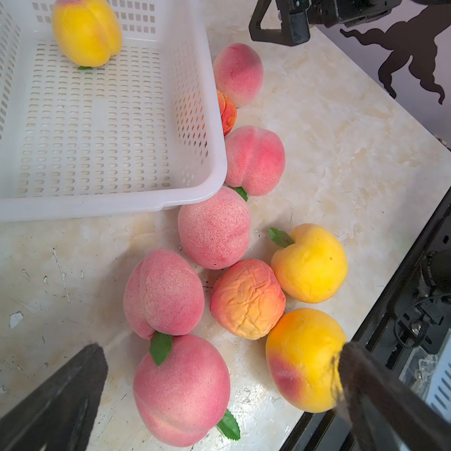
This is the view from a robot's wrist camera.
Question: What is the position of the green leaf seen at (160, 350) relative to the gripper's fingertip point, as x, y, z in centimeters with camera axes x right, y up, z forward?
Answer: (-4.6, -4.8, 10.3)

